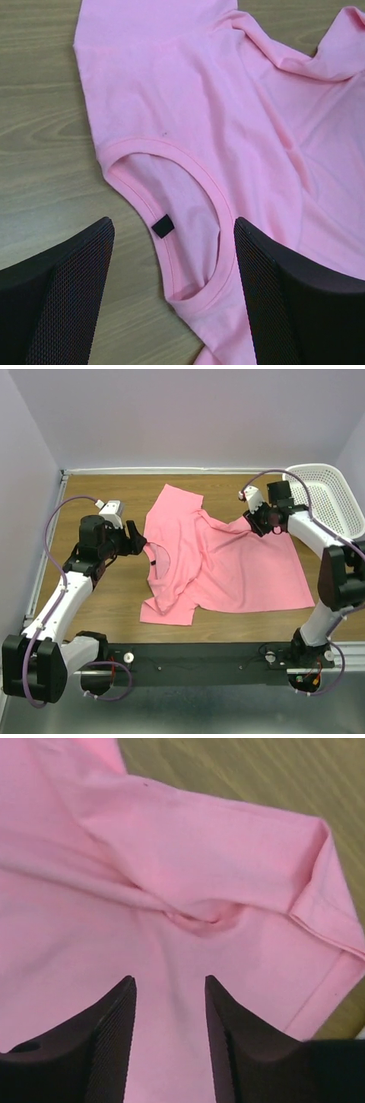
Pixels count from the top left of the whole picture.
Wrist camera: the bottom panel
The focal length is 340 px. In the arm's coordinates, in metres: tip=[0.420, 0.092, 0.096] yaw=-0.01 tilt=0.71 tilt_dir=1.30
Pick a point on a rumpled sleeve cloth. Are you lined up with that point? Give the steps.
Rumpled sleeve cloth: pixel (214, 860)
Where the gripper would land if lowered straight down: (148, 946)
Error right in the image: about 0.044 m
Error up in the image: about 0.055 m
Image right, in the arm's axes = (cos(yaw), sin(yaw)) = (cos(-0.01), sin(-0.01)) = (1.000, -0.010)
Image up, in the arm's axes = (-sin(yaw), cos(yaw)) = (0.010, 1.000)
Move = error right * image right + error up * image up = 0.044 * (1.000, -0.010) + 0.055 * (0.010, 1.000) = (0.045, 0.055) m
Target = tip + move = (0.420, 0.092) + (0.045, 0.055) = (0.465, 0.147) m
Length of the move = sqrt(0.045^2 + 0.055^2) = 0.071 m
Lined up (within 0.02 m)? 0.071 >= 0.02, so no
